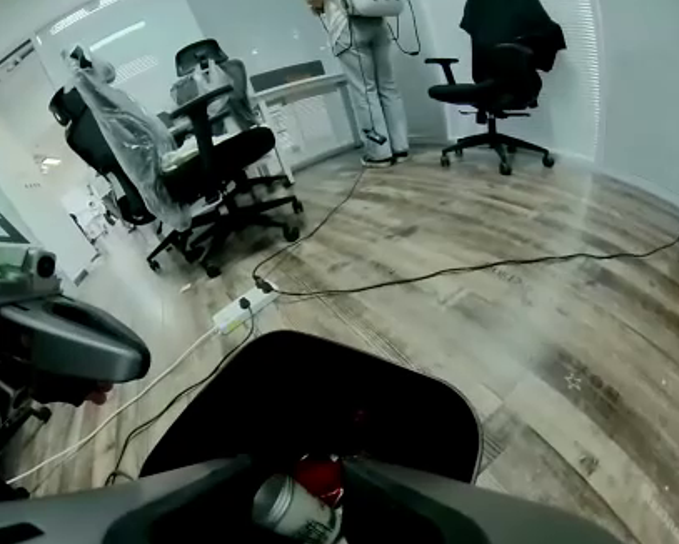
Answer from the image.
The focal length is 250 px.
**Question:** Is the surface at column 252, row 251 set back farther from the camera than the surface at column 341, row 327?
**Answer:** yes

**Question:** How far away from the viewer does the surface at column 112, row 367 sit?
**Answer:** 110 mm

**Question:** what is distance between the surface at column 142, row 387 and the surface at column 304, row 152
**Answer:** 2659 mm

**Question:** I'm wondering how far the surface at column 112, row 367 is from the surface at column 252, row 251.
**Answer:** 1045 mm

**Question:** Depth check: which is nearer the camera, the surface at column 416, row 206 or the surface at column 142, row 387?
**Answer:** the surface at column 142, row 387

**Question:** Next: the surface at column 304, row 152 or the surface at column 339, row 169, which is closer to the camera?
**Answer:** the surface at column 339, row 169

